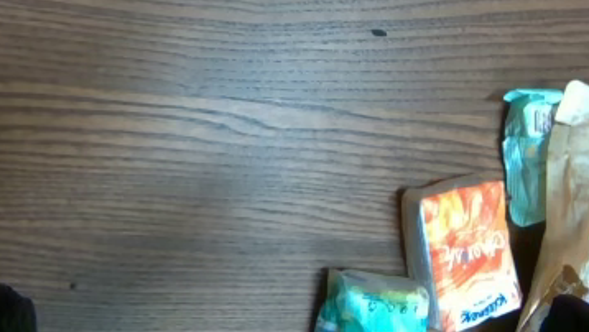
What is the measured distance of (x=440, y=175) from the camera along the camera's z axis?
306 millimetres

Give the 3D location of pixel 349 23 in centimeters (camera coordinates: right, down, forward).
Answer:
(3.0, -7.7, 28.6)

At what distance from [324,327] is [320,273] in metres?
0.028

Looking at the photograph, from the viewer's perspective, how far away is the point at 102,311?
0.872 feet

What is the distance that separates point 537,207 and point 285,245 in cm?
14.2

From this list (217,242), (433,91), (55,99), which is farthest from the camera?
(433,91)

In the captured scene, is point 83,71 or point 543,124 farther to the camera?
point 543,124

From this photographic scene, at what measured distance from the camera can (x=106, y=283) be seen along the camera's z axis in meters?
0.265

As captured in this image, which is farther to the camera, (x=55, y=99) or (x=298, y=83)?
(x=298, y=83)

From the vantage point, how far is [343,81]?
0.288m

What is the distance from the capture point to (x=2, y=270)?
0.828ft

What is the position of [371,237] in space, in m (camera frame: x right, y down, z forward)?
(0.042, 0.039, 0.299)

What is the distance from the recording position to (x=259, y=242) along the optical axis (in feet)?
0.928

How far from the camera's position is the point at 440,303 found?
282mm

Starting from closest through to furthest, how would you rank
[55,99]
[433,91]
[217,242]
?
[55,99] < [217,242] < [433,91]

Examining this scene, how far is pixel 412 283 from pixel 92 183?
0.559 feet

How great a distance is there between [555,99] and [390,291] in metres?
0.139

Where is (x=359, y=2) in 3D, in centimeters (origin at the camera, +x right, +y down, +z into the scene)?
(3.5, -8.9, 28.7)

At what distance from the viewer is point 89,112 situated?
25.6cm

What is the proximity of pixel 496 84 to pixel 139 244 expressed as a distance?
8.57 inches

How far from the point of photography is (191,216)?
0.895ft

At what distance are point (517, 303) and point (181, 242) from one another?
184mm

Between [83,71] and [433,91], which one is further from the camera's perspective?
[433,91]
